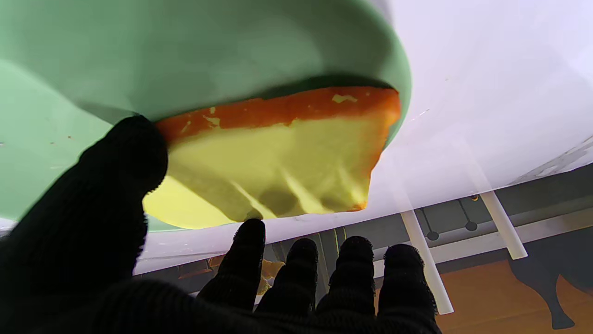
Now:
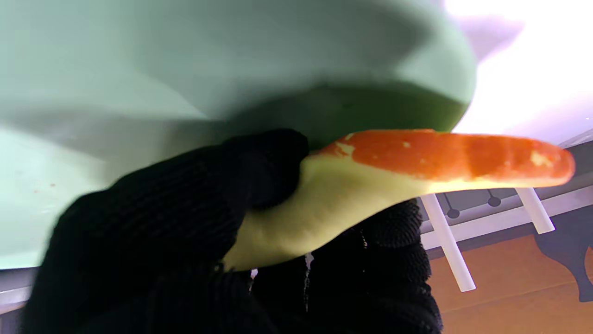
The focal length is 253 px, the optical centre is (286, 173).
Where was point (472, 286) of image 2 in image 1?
[450, 309]
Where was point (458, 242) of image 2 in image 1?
[437, 264]
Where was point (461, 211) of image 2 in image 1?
[440, 234]
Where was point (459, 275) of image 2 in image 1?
[438, 297]
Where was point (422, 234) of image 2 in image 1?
hidden
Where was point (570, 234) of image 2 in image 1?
[542, 261]
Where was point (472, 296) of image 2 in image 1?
[452, 319]
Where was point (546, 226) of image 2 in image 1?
[519, 251]
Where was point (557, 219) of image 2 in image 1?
[530, 245]
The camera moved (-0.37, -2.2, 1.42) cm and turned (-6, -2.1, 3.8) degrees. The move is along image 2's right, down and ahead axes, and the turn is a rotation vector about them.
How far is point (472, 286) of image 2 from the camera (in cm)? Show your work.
Match in image 1: (450, 309)
Lens distortion: small
Corrected for the turn = (450, 309) rotated by (6, 2.1, -3.8) degrees = (463, 268)
Parallax in y = 268 − 286 = -18 px
Pixels from centre = 268 − 173 = 95 px
Depth = (focal length × move down − pixels from centre × move ahead) / parallax = (253 × (-2.2) − 95 × 1.42) / (-18) = (-556.6 − 134.9) / (-18) = -691.5 / (-18) = 38.4 cm
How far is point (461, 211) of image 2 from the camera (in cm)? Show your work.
Match in image 1: (440, 234)
Lens distortion: small
Corrected for the turn = (440, 234) rotated by (6, 2.1, -3.8) degrees = (453, 197)
Parallax in y = 197 − 211 = -14 px
Pixels from centre = 197 − 173 = 24 px
Depth = (focal length × move down − pixels from centre × move ahead) / parallax = (253 × (-2.2) − 24 × 1.42) / (-14) = (-556.6 − 34.08) / (-14) = -590.68 / (-14) = 42.2 cm
